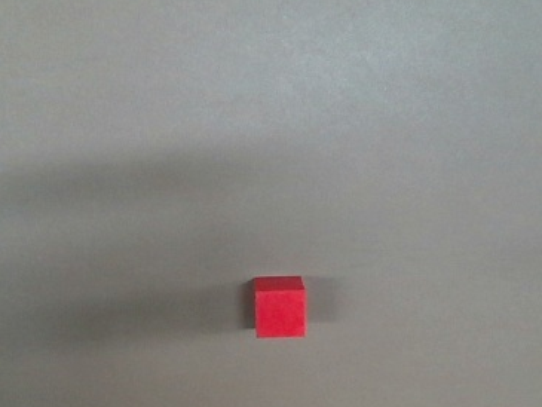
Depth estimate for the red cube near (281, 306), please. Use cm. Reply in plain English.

Roughly 39.5 cm from the viewpoint.

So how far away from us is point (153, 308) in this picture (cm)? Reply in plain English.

Estimated at 42.5 cm.

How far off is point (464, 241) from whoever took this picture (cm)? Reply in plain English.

Roughly 42.8 cm from the viewpoint.

